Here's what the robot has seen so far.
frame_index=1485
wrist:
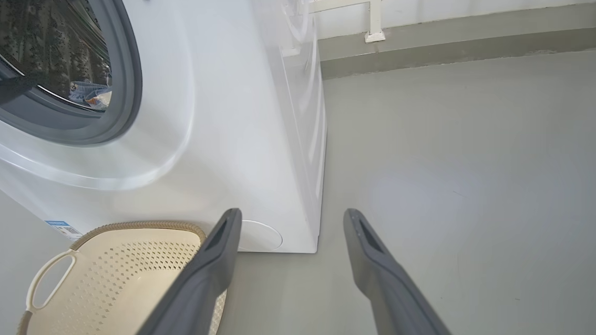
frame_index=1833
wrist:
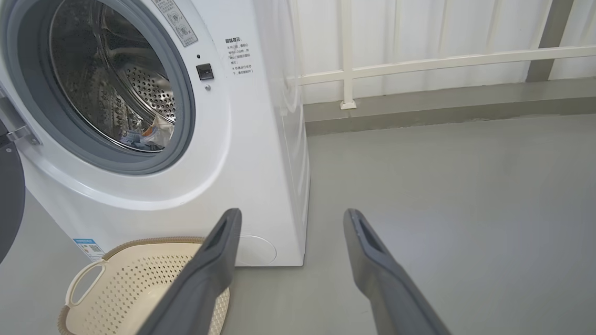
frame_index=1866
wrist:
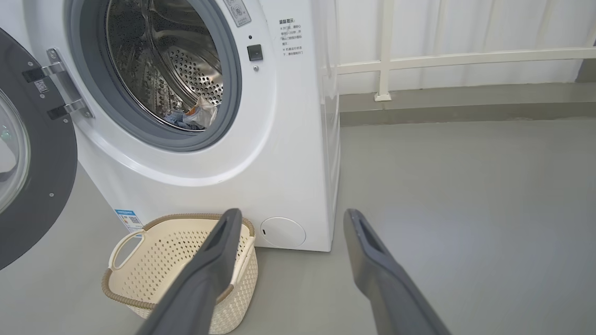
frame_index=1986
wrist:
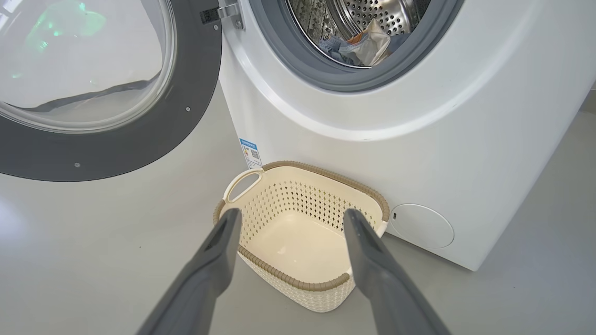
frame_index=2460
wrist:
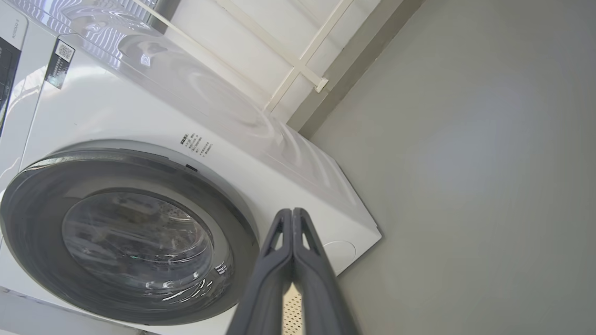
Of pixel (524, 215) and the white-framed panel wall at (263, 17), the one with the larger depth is the white-framed panel wall at (263, 17).
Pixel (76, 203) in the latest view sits 40.7 centimetres from the camera.
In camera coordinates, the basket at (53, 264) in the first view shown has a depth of 37.7 centimetres.
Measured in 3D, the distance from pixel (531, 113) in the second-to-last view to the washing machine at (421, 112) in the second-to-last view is 11.2 centimetres.
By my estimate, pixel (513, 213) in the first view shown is 45.9 centimetres from the camera.
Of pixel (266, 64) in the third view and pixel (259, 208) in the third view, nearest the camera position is pixel (266, 64) in the third view.
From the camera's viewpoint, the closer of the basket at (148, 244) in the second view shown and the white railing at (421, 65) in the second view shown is the basket.
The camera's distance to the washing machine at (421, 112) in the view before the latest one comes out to 34.6 centimetres.
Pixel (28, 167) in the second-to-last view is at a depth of 32.6 centimetres.
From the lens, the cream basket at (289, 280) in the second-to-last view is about 32.9 centimetres away.
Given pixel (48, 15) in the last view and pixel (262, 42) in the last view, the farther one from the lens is pixel (262, 42) in the last view.
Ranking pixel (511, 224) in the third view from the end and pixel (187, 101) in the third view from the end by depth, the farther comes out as pixel (187, 101) in the third view from the end.
